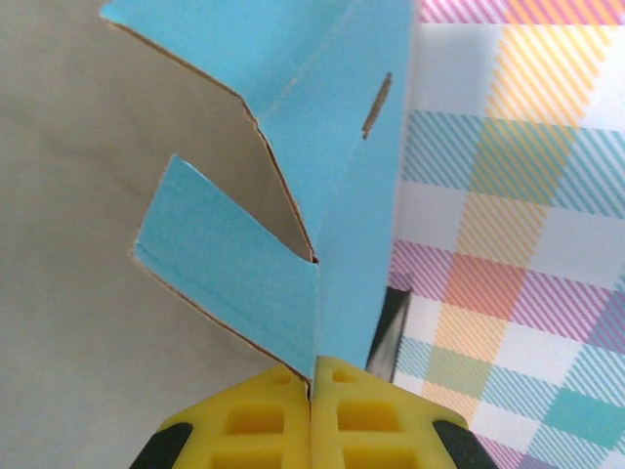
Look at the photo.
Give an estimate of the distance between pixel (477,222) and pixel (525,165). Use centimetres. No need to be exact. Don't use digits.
nine centimetres
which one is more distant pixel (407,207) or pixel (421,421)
pixel (407,207)
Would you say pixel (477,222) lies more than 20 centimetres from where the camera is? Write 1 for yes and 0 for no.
1
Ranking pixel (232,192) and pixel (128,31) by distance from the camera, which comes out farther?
pixel (232,192)
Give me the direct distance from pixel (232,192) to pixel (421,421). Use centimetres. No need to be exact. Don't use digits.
thirteen centimetres
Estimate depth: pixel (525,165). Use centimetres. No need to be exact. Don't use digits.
forty-one centimetres
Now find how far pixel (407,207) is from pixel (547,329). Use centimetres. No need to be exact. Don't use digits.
twenty-four centimetres
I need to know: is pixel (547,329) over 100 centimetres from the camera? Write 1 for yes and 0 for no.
0
